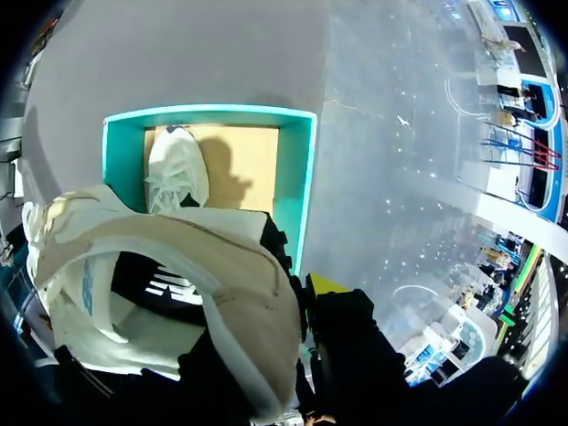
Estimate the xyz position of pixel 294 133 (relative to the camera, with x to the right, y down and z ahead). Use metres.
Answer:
(0.016, -0.126, 0.291)

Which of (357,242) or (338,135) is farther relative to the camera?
(357,242)

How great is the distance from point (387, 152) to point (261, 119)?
1371 mm

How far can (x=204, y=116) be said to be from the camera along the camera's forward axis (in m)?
0.24

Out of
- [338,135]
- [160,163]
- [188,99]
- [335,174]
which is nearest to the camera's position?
[160,163]

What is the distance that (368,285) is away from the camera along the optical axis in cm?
174.8

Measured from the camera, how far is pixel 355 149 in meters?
1.24

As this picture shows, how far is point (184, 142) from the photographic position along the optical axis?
10.39 inches

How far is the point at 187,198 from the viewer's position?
287 mm

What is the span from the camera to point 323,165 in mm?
1214

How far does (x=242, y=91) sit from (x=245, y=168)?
0.507 ft

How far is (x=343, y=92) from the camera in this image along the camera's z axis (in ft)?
3.52

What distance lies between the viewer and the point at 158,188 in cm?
25.2

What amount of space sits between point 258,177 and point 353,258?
144.0cm

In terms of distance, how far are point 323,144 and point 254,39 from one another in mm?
945

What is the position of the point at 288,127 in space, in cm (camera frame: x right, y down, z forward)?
(0.7, -14.7, 31.1)

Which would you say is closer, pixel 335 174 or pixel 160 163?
pixel 160 163

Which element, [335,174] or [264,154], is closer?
[264,154]

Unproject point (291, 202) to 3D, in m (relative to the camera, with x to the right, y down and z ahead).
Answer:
(0.012, -0.017, 0.312)

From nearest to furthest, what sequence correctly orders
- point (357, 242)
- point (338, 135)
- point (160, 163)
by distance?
point (160, 163), point (338, 135), point (357, 242)

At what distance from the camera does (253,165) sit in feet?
1.19

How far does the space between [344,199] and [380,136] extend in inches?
22.52

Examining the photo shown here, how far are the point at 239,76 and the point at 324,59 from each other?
7.72 inches
